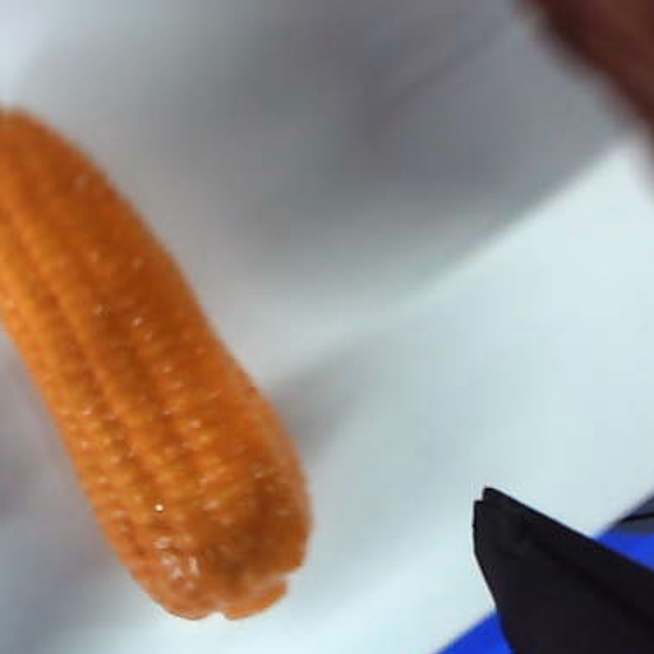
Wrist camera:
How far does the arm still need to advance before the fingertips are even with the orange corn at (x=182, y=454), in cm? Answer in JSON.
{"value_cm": 2.3}

